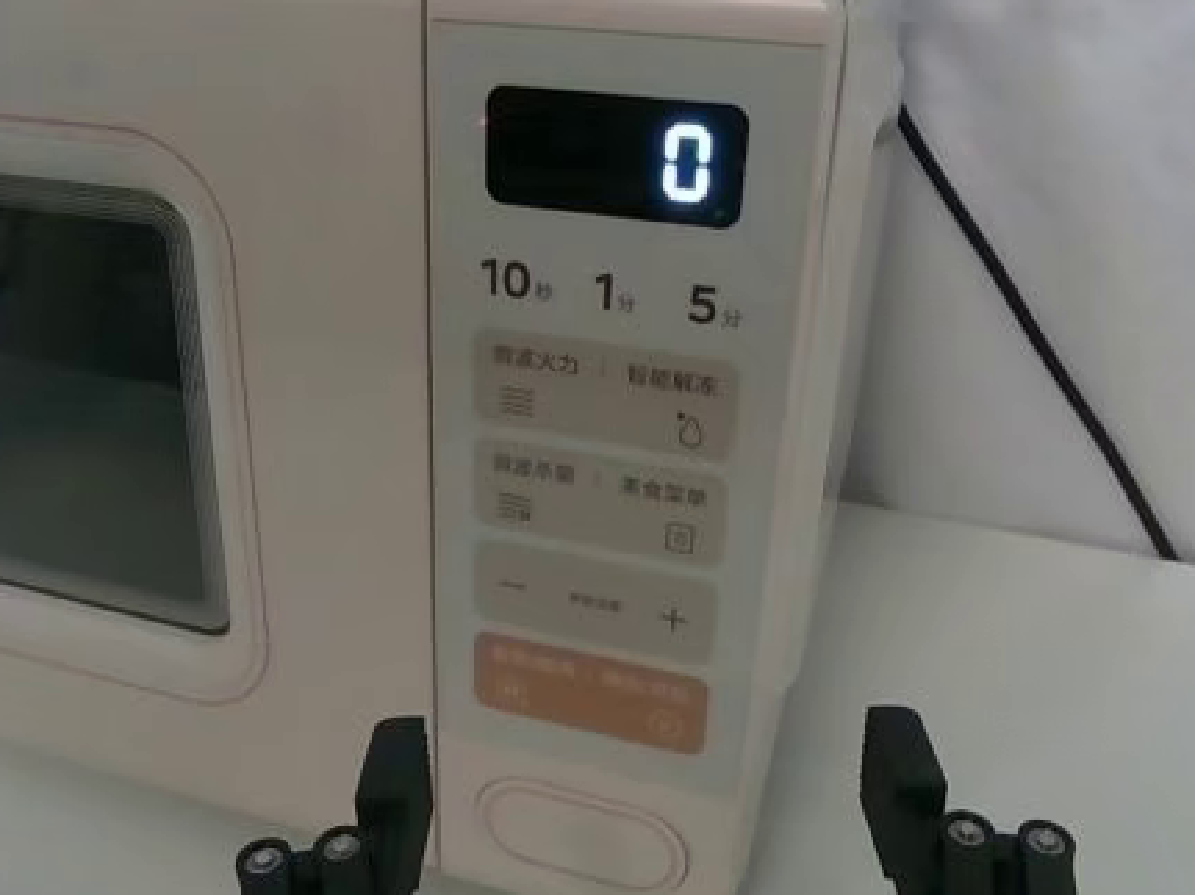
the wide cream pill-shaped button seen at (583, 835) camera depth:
28.4 cm.
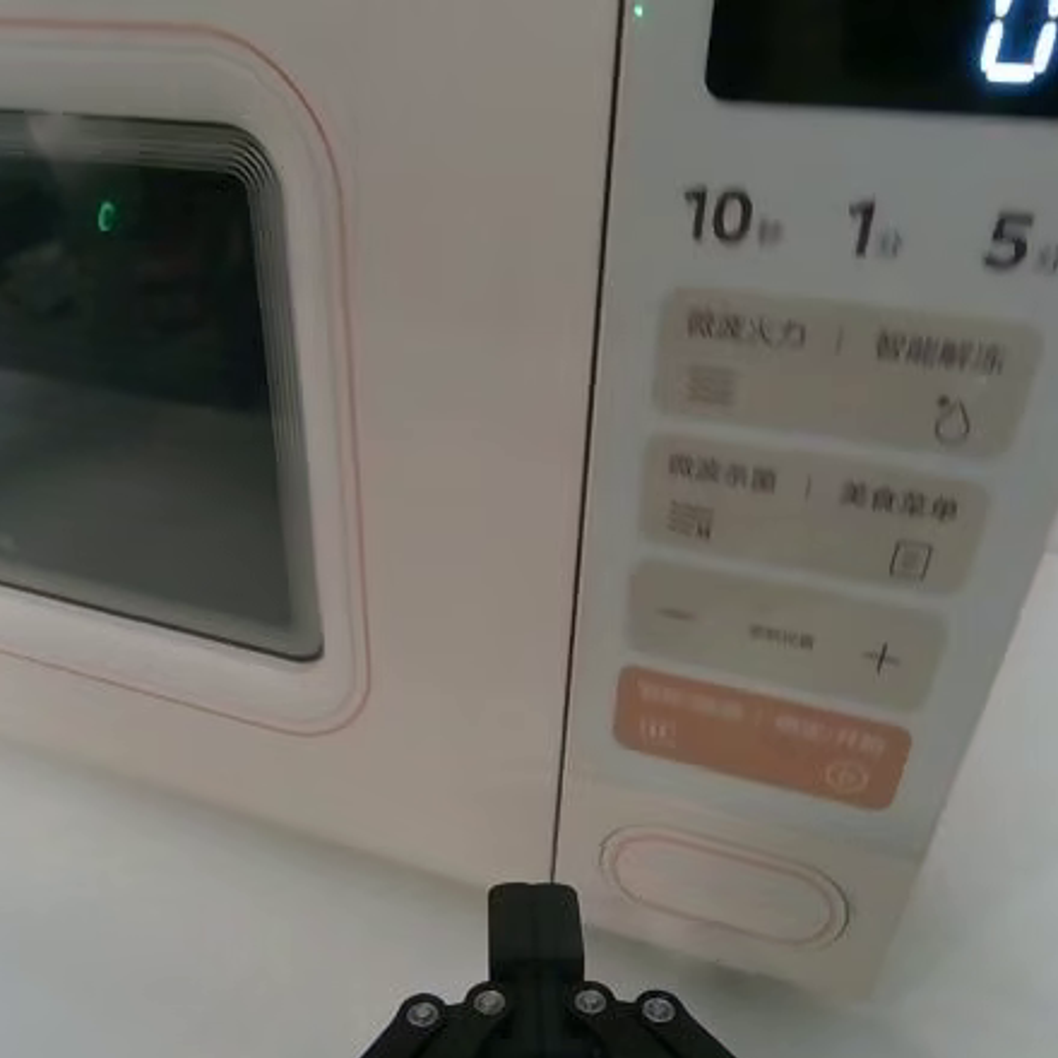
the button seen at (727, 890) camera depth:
22.3 cm.
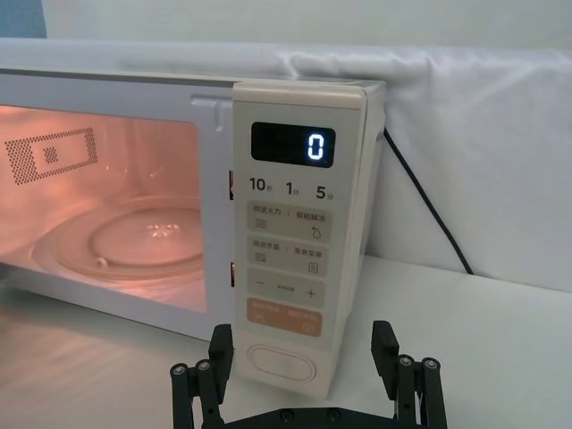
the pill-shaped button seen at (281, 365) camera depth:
28.5 cm.
